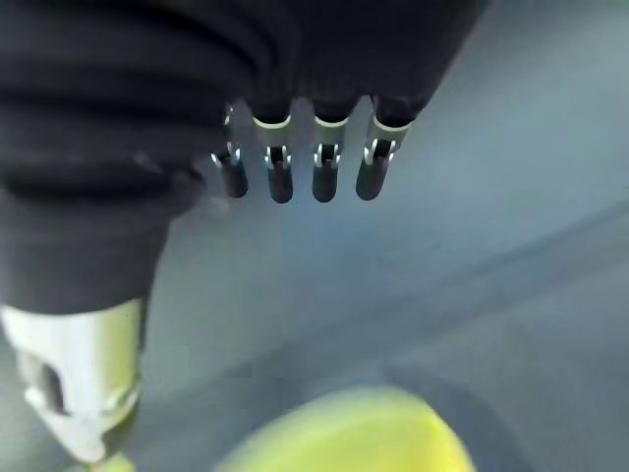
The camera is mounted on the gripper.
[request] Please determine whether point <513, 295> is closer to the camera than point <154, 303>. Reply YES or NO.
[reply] YES
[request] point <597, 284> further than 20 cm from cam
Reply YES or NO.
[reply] YES
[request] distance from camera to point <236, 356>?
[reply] The depth is 35.2 cm.
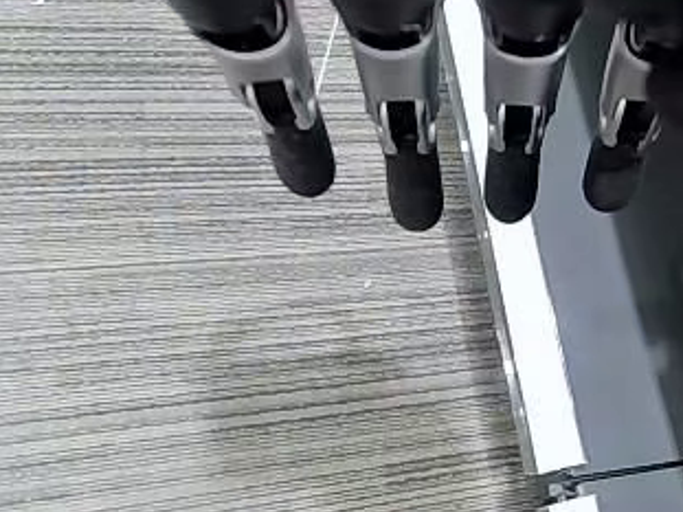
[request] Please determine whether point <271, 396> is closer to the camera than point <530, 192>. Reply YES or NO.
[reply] NO
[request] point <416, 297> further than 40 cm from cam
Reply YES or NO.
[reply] YES
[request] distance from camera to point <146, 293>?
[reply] The depth is 60.1 cm.
